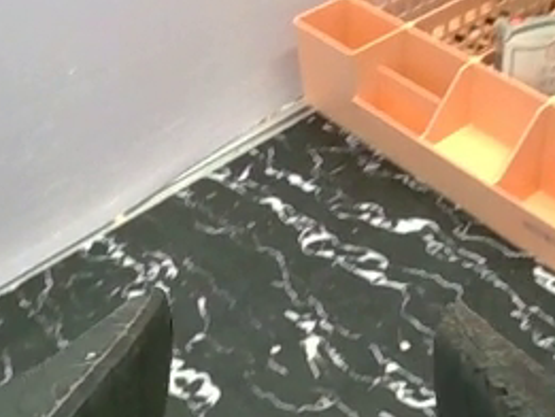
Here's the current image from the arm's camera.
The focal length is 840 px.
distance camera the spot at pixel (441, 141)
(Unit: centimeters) 69.3
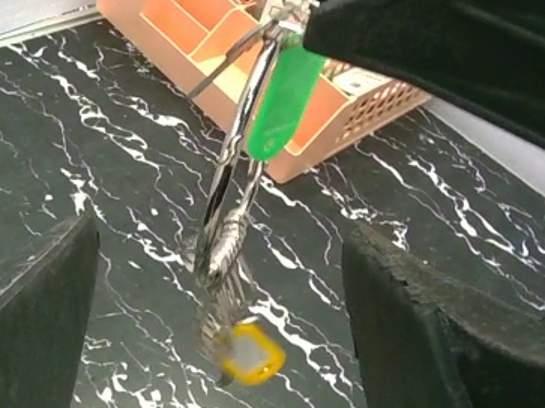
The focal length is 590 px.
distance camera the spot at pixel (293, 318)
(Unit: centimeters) 49.1
